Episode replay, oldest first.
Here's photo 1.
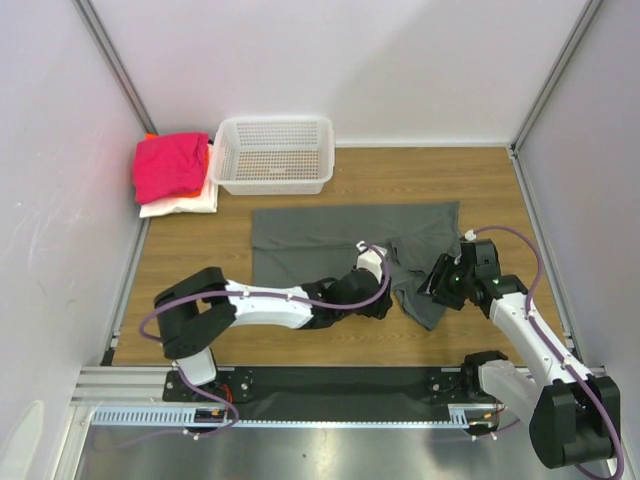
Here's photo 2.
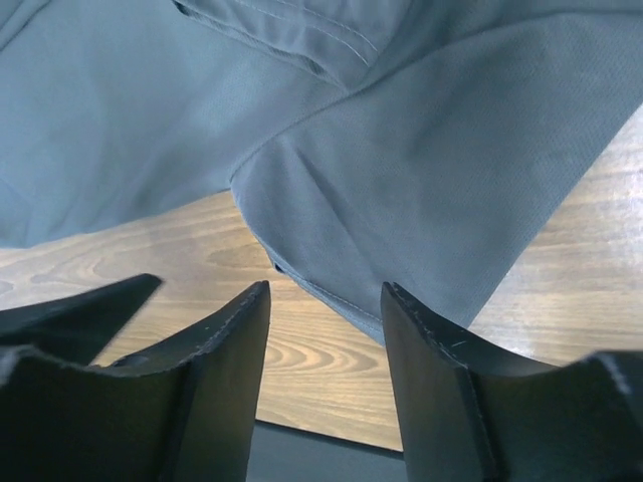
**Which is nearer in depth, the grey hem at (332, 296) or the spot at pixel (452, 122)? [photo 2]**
Should be the spot at pixel (452, 122).

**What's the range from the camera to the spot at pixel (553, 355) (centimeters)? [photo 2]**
I'd estimate 19 cm.

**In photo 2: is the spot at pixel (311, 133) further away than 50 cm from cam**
no

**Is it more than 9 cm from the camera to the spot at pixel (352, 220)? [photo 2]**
yes

